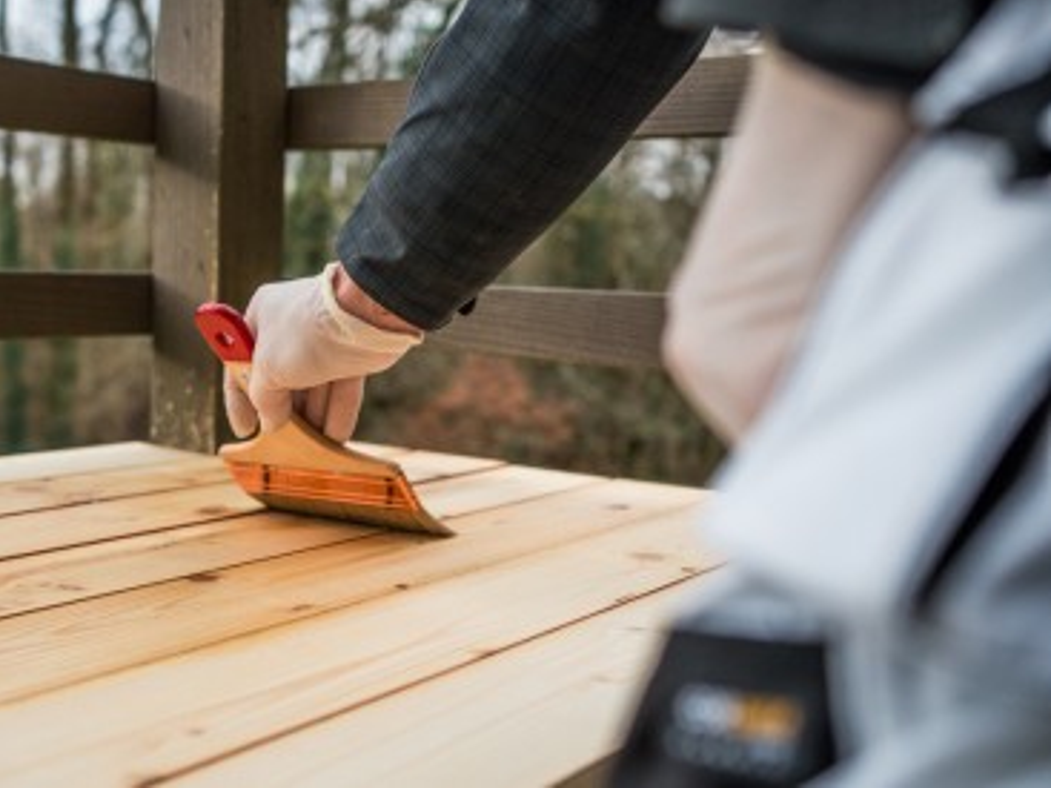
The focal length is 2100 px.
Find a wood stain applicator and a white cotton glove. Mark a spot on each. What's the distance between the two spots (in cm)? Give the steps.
Wood stain applicator: at (310, 457), depth ~ 158.1 cm
White cotton glove: at (310, 359), depth ~ 144.3 cm
Gap across the image ~ 7.4 cm
Depth gap = 158.1 - 144.3 = 13.8 cm
Distance = sqrt(gap across the image**2 + depth gap**2) = sqrt(7.4**2 + 13.8**2) = 15.7 cm
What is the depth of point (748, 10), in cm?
93.1
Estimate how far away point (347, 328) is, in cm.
140.1
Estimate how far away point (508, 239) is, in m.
1.322
